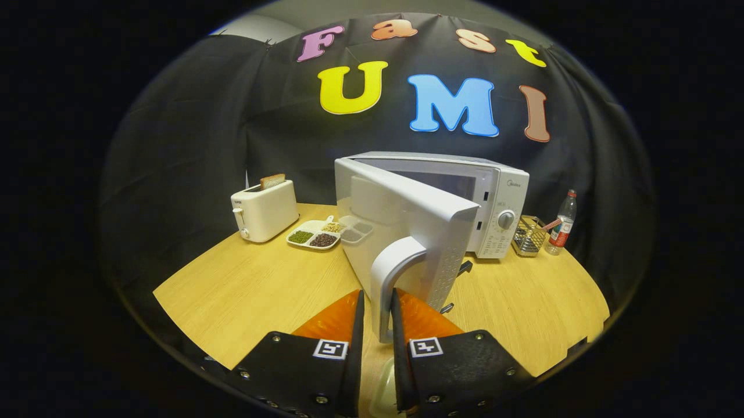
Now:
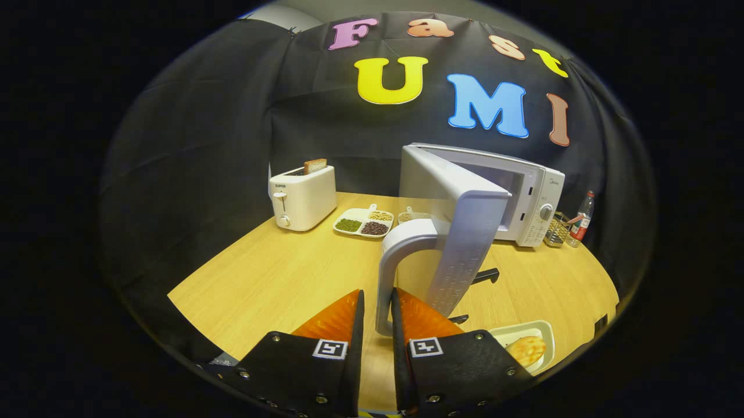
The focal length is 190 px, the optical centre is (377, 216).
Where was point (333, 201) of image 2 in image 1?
[293, 213]
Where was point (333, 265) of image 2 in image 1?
[276, 274]
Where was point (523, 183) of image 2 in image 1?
[475, 188]
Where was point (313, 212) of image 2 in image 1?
[268, 225]
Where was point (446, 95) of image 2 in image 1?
[407, 98]
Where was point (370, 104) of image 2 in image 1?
[331, 115]
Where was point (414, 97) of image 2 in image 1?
[373, 104]
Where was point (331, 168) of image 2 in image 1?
[289, 182]
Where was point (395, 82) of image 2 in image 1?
[355, 90]
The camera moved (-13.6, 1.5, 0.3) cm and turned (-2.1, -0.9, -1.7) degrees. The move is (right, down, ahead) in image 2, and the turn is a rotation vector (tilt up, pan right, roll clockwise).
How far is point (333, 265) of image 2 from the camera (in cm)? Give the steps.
Same point in image 1: (276, 274)
Lens distortion: too large to triangulate
Depth ≈ 37.9 cm
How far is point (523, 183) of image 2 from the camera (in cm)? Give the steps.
Same point in image 1: (475, 188)
Lens distortion: too large to triangulate
Depth ≈ 35.4 cm
